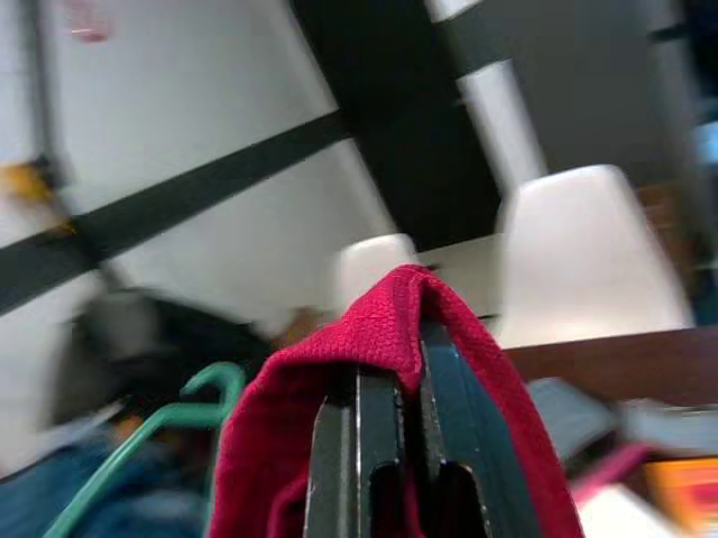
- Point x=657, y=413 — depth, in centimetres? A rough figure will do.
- approx. 45 cm
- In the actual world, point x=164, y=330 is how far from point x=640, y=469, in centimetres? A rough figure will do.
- approx. 78 cm
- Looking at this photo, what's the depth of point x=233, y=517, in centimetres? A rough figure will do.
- approx. 9 cm
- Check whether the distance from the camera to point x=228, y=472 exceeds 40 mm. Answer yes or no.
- yes
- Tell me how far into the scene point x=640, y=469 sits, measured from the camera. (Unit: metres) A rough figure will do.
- approx. 0.40 m
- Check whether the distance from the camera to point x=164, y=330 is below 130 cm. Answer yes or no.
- yes
